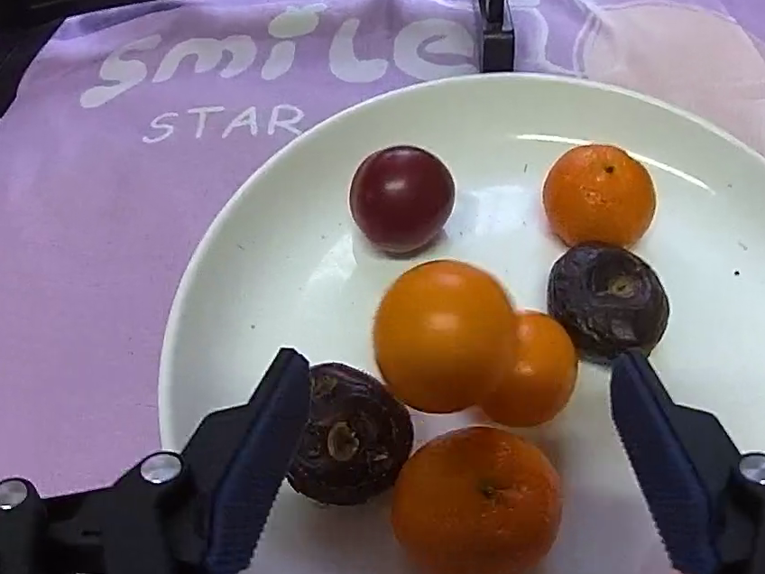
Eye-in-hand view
(1) Suppose you tipped the photo onto its side so its top edge faced right. Which of the dark red plum or the motion-blurred orange at (446, 336) would sit nearer the left edge?
Solution: the motion-blurred orange
(2) After exchanging the positions of the dark red plum and the motion-blurred orange at (446, 336), would the camera see the motion-blurred orange at (446, 336) as the more distant of the two?
Solution: yes
